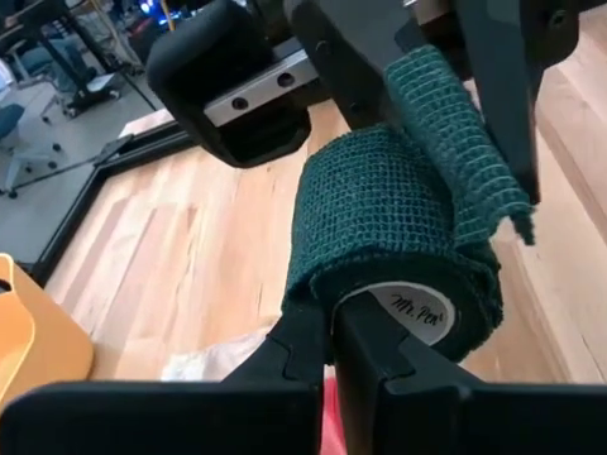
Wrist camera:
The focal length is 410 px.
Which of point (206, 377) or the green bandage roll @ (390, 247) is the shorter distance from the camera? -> green bandage roll @ (390, 247)
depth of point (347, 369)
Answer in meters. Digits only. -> 0.082
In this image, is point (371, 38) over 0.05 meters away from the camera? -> Yes
